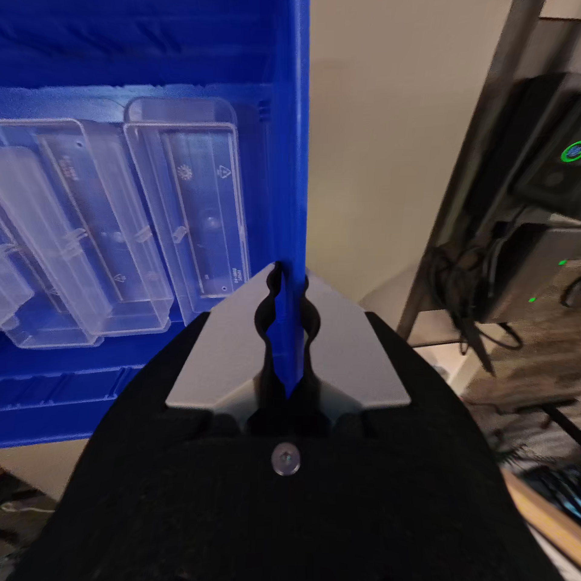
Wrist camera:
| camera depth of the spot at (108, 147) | 0.158 meters. |
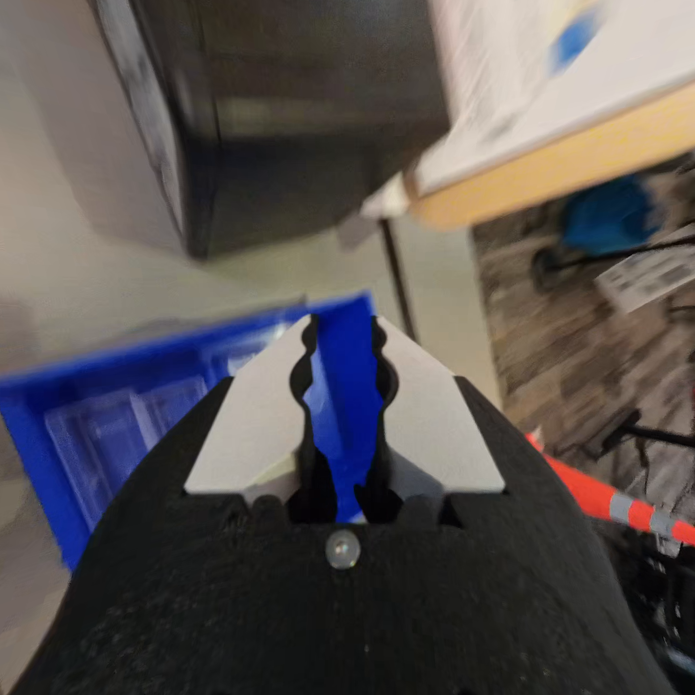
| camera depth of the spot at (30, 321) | 0.250 meters. |
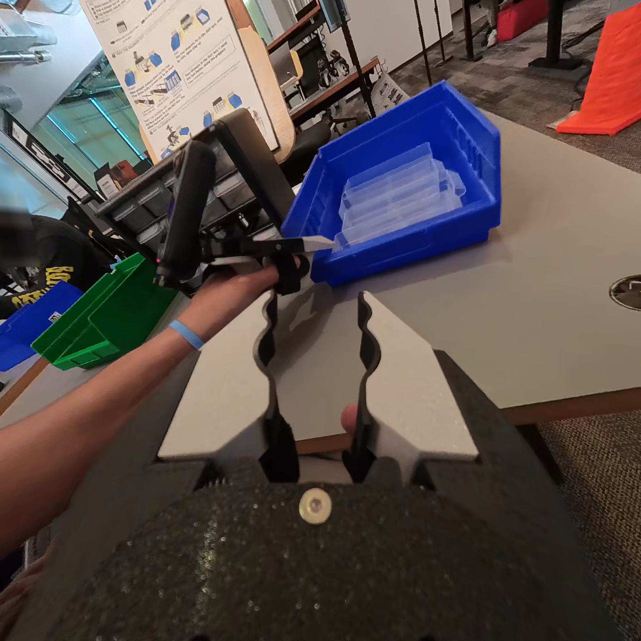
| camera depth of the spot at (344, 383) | 0.250 meters. |
